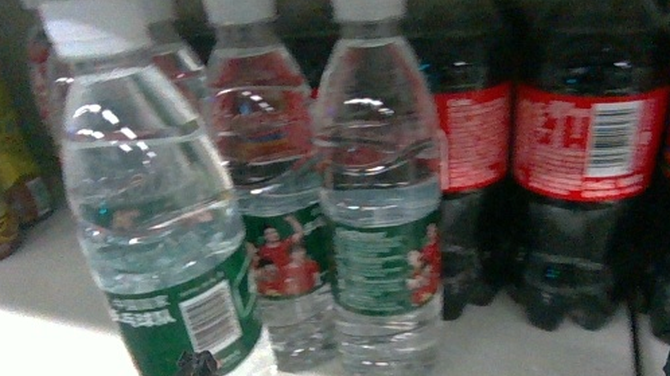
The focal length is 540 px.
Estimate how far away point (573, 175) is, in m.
0.286
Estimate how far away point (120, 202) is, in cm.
19.4
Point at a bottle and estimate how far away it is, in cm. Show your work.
Position in the image: (377, 120)
Opposite edges: (323, 188), (438, 177)
Apparent span = √((438 - 323)² + (188 - 177)²) = 116 px
Physical span ≈ 5.6 cm
Depth = focal length · physical span / apparent span = 540 · 5.6 / 116 = 26.1 cm
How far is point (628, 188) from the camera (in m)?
0.291
